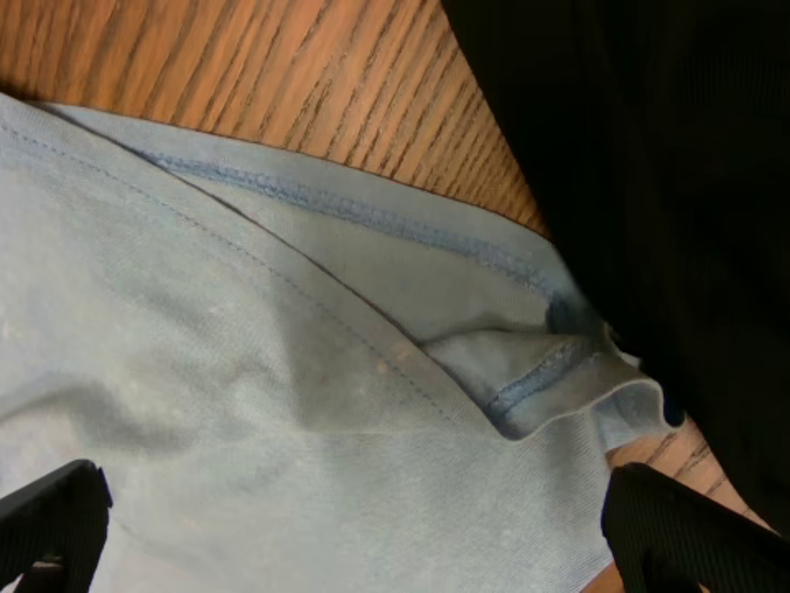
Stitching this image onto the right end of a panorama, would the grey cloth at (165, 302) sit nearer the stitch line than the far edge?

yes

To move the grey cloth at (165, 302) toward the middle of the image, do I slide it right or left?

right

